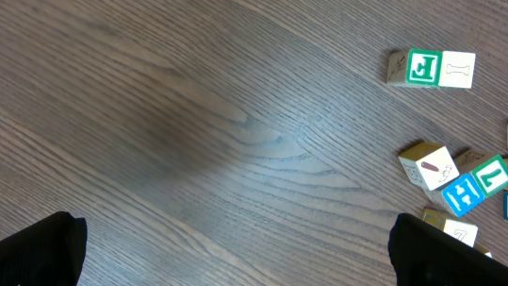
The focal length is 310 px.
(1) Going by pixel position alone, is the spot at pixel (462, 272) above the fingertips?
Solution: no
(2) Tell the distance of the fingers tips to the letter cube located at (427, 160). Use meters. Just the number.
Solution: 0.250
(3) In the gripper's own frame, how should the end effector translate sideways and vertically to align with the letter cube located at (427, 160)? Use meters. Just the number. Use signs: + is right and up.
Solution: 0.179, -0.077
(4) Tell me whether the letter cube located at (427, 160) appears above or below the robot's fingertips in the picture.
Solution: above
